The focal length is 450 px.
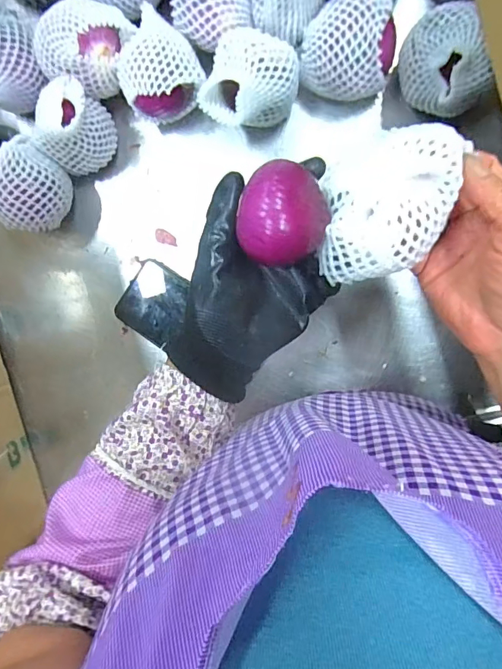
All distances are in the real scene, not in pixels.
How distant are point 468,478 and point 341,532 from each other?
0.073 metres

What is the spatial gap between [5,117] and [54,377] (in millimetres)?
298

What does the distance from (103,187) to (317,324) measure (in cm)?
28.4

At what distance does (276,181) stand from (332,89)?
0.721 ft

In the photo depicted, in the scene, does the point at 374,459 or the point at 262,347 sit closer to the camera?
the point at 374,459

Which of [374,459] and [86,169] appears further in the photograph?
[86,169]

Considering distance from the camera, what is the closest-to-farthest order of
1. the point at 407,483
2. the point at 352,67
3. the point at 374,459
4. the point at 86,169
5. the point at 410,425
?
the point at 407,483, the point at 374,459, the point at 410,425, the point at 352,67, the point at 86,169

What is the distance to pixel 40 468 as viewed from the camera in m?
0.538

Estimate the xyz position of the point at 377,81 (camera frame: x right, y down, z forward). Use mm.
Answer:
(118, -236, 417)

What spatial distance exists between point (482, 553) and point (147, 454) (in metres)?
0.211

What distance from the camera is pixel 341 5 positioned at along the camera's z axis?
395 mm

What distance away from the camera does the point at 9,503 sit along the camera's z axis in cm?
46.9

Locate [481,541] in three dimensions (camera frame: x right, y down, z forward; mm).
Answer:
(96, 86, 186)

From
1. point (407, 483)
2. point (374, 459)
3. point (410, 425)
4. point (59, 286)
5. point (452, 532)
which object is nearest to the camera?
point (452, 532)

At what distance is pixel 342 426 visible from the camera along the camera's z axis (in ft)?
0.987

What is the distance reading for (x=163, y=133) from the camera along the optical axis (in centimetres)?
48.7

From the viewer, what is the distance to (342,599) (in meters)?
0.175

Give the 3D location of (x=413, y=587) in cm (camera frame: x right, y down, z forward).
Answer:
(6.3, 9.8, 17.4)

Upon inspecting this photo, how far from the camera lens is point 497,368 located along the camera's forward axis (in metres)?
0.286

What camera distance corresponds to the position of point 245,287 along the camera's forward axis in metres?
0.311

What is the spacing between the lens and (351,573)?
184 millimetres

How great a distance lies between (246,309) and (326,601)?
7.41 inches

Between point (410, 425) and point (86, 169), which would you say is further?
point (86, 169)
